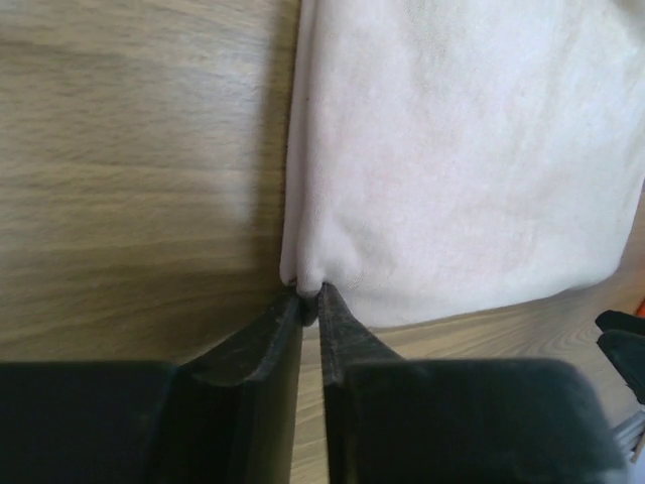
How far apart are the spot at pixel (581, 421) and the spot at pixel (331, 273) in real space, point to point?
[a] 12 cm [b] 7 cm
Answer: a
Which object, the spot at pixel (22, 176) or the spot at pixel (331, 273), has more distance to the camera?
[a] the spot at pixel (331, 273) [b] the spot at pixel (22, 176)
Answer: a
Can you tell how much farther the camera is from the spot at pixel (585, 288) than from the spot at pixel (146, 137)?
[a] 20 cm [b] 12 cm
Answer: a
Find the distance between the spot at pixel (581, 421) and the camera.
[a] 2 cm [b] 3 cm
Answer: b
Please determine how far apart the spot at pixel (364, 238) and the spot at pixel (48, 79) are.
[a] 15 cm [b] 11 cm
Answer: b
